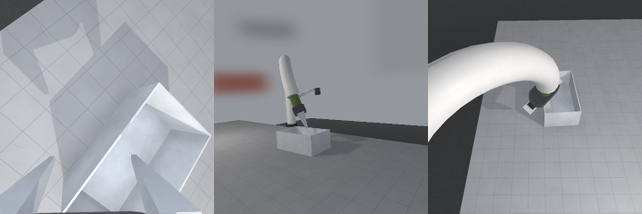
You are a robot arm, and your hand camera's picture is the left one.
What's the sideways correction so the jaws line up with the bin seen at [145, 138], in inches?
4 in to the right
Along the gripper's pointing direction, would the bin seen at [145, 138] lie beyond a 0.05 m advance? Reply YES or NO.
YES
